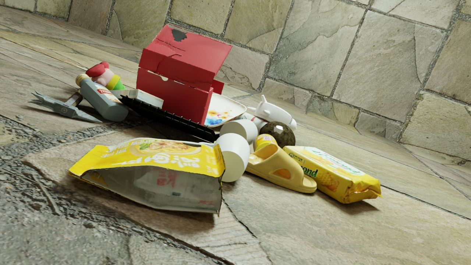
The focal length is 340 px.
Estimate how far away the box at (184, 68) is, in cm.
92.8
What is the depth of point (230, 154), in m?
0.659
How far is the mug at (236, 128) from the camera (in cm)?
94.4
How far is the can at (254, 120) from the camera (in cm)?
115.2
